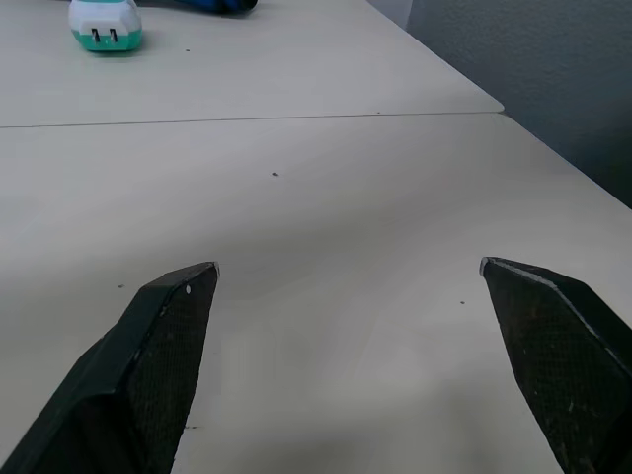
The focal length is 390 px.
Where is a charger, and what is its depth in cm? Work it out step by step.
Position in the image: (106, 24)
Opposite edges: (69, 26), (141, 26)
Size in pixels = 141 - 69 = 72 px
Real size ~ 5.4 cm
Distance = focal length * real size / size in pixels = 390 * 5.4 / 72 = 29.2 cm
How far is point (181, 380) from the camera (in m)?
0.076
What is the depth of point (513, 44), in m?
0.550
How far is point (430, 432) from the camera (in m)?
0.114
